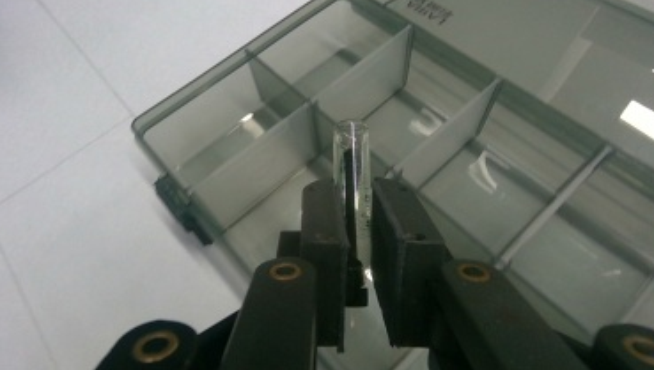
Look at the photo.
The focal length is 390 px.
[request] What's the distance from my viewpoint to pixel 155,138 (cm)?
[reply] 17.1
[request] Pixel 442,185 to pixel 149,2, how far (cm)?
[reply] 23.9
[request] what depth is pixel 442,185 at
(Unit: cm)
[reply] 18.4
